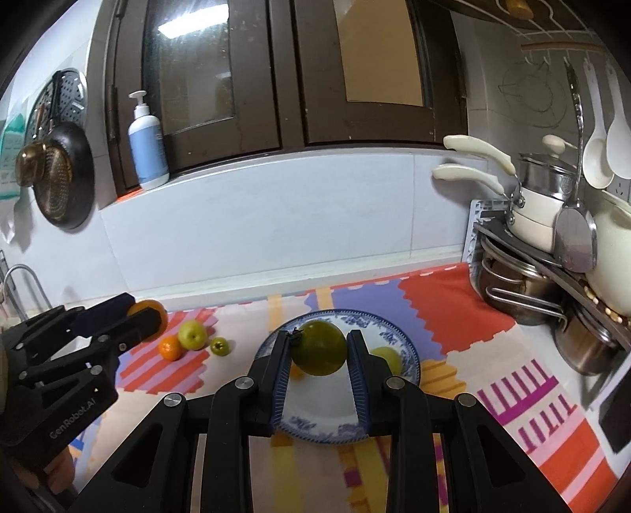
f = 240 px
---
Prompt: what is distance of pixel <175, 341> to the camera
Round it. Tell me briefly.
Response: Maybe 32 centimetres.

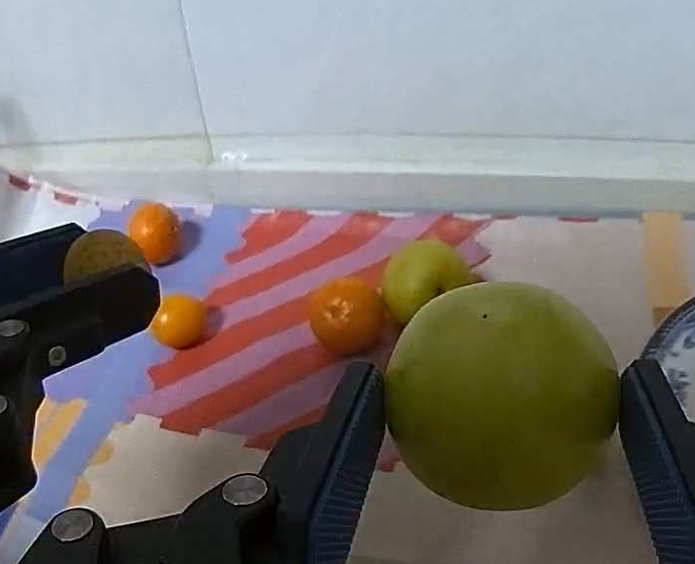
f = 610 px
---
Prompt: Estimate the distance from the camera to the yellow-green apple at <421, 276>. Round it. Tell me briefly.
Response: 31 centimetres.

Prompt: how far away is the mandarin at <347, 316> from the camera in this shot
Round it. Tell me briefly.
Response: 31 centimetres from the camera.

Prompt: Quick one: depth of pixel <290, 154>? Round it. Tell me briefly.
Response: 43 centimetres from the camera.

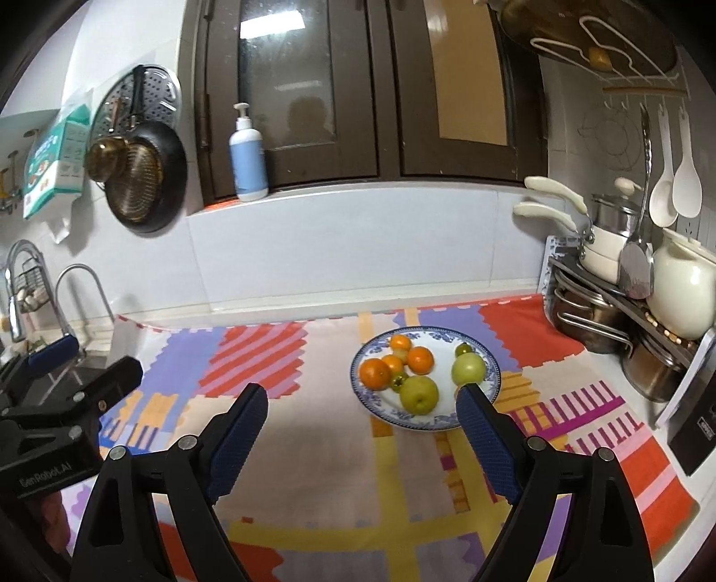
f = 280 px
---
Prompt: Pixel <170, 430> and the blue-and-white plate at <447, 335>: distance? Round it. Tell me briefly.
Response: Around 47 centimetres.

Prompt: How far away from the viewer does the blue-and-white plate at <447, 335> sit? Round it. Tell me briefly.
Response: Close to 45 centimetres.

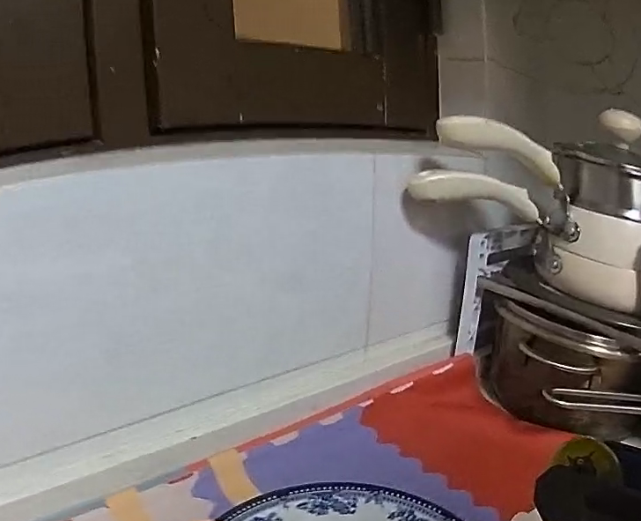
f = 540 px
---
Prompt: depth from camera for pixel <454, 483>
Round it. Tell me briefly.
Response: 41 centimetres.

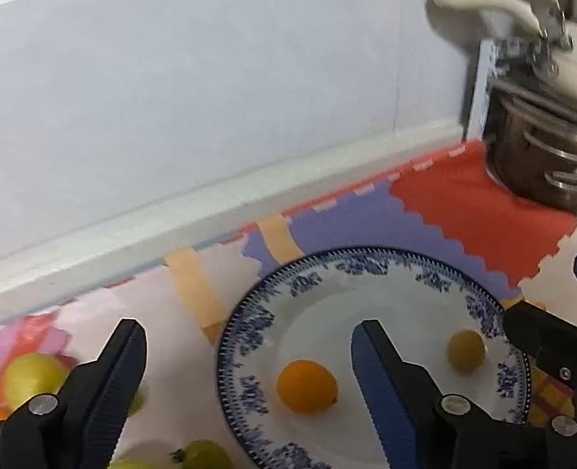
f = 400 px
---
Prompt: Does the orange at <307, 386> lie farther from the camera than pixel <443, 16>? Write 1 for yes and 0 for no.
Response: 0

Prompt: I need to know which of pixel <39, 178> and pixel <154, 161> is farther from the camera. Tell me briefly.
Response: Farther: pixel <154, 161>

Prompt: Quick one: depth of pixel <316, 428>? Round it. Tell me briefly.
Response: Looks like 22 centimetres.

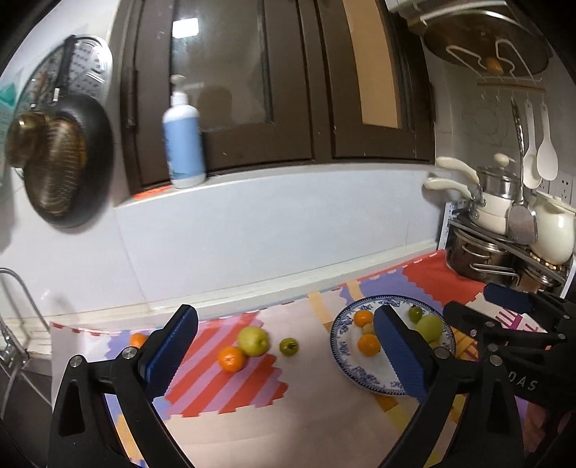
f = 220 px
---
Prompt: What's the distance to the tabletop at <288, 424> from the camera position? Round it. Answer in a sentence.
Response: Its depth is about 20 centimetres.

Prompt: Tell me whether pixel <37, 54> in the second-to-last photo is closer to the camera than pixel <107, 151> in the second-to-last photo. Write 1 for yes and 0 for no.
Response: 1

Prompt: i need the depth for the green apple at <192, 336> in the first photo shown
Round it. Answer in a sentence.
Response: The depth is 33 centimetres.

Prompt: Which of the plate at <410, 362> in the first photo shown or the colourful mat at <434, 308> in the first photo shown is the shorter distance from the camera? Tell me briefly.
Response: Looks like the plate.

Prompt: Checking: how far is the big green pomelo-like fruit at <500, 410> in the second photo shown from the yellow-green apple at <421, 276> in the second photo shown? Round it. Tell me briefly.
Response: roughly 21 centimetres

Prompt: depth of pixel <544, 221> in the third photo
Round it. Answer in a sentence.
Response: It's roughly 47 centimetres from the lens.

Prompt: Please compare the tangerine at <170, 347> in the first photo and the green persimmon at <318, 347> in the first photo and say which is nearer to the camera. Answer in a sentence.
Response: The nearer one is the green persimmon.

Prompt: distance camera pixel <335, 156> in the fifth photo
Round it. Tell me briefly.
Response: Close to 39 centimetres.

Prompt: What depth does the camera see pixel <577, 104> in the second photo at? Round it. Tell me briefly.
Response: Depth: 34 centimetres.

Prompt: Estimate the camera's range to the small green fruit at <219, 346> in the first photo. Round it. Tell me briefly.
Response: 33 centimetres.

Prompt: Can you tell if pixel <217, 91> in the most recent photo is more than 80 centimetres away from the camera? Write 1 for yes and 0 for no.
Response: 0

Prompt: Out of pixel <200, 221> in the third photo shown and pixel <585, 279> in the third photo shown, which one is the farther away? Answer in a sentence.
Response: Pixel <200, 221> in the third photo shown is farther.

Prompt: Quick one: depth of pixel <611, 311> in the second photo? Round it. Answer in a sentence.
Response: I'd say 32 centimetres.

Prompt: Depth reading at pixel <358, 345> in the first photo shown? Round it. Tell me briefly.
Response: 10 centimetres from the camera.

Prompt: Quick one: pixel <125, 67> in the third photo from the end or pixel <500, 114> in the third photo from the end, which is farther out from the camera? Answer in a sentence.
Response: Pixel <500, 114> in the third photo from the end is more distant.

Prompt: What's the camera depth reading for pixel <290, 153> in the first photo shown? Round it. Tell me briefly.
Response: 37 centimetres from the camera.

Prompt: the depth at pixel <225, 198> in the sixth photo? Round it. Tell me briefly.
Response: Depth: 33 centimetres.

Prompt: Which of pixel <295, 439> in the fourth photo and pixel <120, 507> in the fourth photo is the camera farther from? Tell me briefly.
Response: Looks like pixel <295, 439> in the fourth photo.

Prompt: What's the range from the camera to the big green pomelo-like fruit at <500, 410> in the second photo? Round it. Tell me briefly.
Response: 10 centimetres or so.

